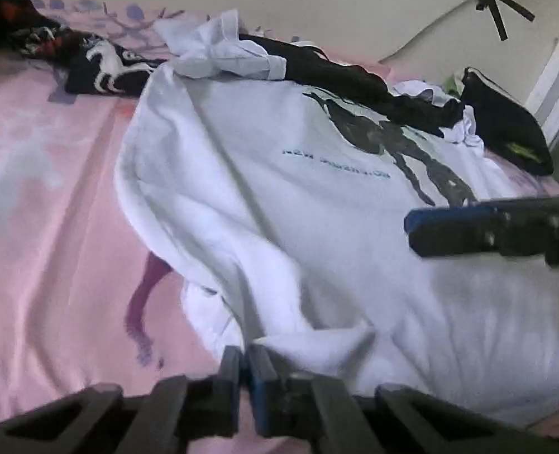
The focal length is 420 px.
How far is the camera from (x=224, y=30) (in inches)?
16.92

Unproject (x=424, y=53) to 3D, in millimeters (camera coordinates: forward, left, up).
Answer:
(706, -277, 328)

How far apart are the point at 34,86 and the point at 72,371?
22.8 cm

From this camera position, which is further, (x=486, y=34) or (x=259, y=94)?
(x=486, y=34)

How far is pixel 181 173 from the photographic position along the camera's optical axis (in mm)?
212

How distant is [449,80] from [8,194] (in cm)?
78.7

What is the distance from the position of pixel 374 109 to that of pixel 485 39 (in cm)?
46.8

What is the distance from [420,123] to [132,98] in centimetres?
33.6

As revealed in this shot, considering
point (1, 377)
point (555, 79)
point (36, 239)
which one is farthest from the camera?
point (555, 79)

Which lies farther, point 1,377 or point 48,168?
point 48,168

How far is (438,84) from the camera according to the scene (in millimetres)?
754

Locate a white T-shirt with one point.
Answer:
[296, 223]

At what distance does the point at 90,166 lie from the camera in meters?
0.21

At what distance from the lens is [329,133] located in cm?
34.8

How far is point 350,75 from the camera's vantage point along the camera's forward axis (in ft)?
1.45

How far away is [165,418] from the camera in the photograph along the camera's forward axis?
71 millimetres

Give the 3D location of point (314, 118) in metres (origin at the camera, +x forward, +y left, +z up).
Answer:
(0.359, -0.031, 0.096)

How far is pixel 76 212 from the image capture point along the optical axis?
0.609ft
